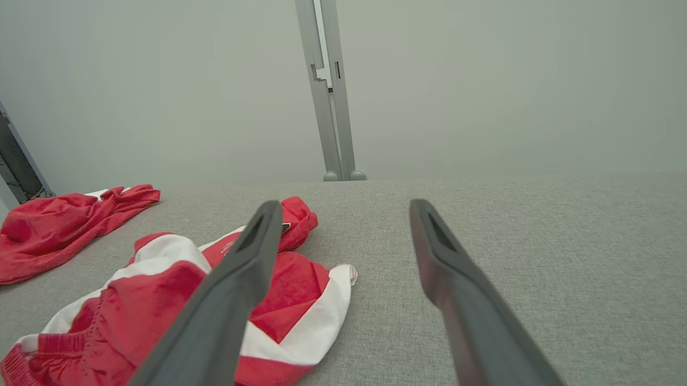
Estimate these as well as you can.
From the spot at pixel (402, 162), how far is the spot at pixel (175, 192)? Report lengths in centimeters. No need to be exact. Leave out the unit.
48

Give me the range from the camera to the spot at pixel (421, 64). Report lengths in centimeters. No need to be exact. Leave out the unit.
65

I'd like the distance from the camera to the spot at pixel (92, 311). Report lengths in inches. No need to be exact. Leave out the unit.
10

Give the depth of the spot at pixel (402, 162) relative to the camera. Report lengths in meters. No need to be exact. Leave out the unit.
0.76

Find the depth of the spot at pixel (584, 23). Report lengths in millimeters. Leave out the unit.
568

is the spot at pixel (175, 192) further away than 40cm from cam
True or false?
True.

